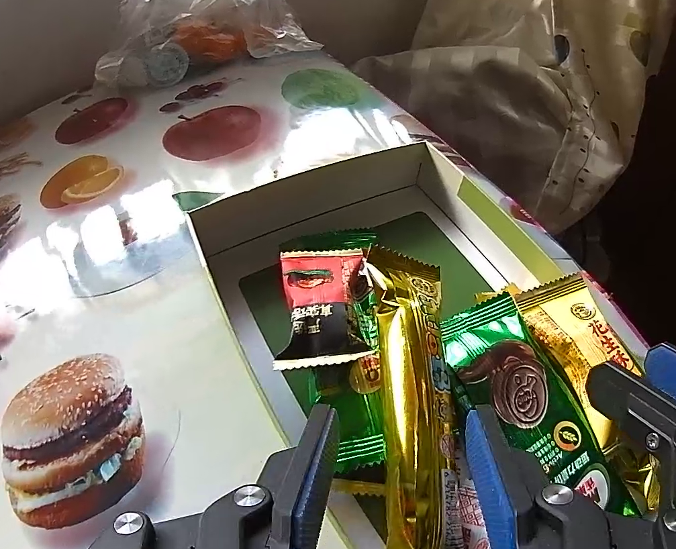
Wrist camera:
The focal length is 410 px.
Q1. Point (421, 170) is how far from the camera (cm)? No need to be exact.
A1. Its depth is about 25 cm.

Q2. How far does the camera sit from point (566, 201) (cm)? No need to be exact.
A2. Around 49 cm.

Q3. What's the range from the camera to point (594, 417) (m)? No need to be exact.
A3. Around 0.13 m.

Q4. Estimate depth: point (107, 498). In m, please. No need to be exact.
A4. It's 0.14 m away.

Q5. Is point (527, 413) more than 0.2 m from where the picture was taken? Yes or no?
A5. no

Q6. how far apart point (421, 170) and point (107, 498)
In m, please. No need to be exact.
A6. About 0.25 m apart.

